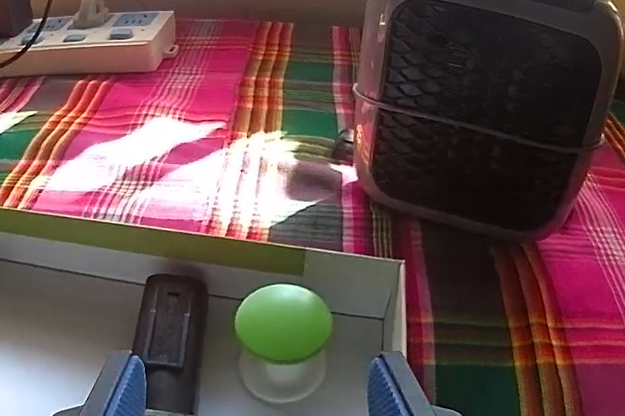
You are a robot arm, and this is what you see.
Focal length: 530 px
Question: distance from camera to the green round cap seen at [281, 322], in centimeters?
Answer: 17.5 centimeters

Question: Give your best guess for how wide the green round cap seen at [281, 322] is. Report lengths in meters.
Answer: 0.033 meters

